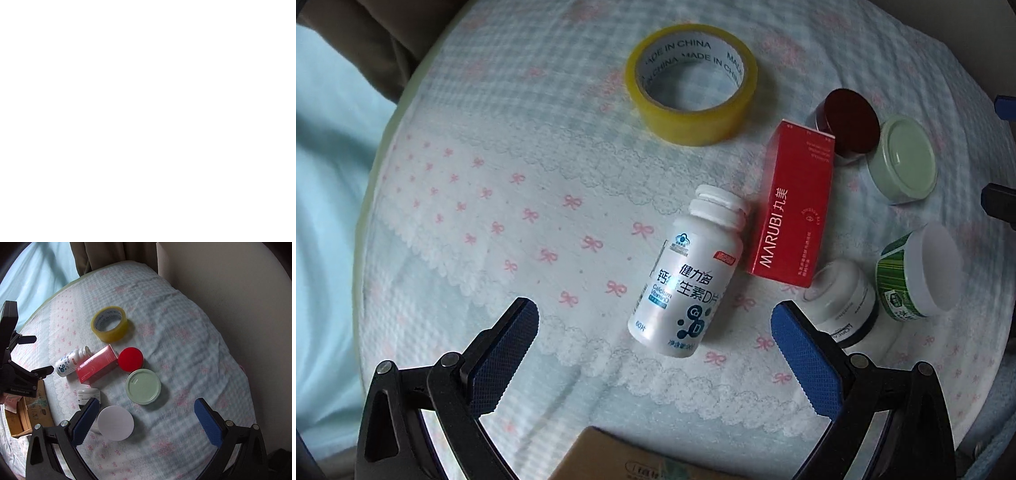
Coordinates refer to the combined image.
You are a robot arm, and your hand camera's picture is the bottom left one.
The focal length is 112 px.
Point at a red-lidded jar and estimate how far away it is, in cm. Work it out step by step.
Pixel: (130, 359)
Opposite edges: (118, 364), (142, 354)
Size in the image = sqrt((142 - 118)^2 + (364 - 354)^2) = 26 px
True size ≈ 5.3 cm
Depth = focal length * true size / size in the image = 112 * 5.3 / 26 = 22.8 cm
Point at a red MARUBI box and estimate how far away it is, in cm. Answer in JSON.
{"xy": [97, 366], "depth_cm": 22.2}
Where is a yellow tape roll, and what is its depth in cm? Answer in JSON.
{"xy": [109, 323], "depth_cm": 28.7}
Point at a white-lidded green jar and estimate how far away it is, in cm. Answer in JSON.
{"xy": [115, 422], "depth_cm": 17.5}
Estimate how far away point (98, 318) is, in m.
0.261
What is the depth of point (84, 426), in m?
0.074
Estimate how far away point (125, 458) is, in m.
0.197
